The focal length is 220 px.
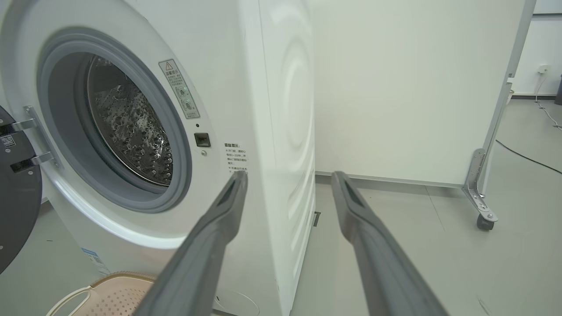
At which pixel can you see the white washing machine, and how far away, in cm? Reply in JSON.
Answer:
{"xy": [271, 87], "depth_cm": 30.2}

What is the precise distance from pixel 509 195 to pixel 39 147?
4.944 feet

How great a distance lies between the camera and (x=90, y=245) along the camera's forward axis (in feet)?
1.81

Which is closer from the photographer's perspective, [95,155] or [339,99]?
[95,155]

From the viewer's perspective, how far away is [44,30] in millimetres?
301

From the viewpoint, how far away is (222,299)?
0.49m

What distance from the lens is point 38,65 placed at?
1.115 ft

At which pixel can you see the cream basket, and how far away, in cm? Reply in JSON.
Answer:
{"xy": [105, 296], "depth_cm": 48.9}

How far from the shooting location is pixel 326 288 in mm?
580

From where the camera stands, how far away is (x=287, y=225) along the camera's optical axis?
1.421 ft

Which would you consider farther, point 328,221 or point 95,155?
point 328,221

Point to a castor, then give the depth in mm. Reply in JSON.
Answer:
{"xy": [483, 222], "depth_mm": 684}

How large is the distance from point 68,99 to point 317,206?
31.60 inches

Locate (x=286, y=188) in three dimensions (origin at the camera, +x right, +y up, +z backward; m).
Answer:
(0.014, -0.028, -0.405)

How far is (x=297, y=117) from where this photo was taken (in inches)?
18.22

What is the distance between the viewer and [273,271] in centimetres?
38.2

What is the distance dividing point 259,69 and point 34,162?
0.51 m

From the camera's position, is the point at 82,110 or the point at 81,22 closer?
the point at 81,22

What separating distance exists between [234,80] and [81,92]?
390 mm

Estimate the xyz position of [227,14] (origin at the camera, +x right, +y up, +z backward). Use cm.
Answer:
(-5.2, 16.2, -21.8)
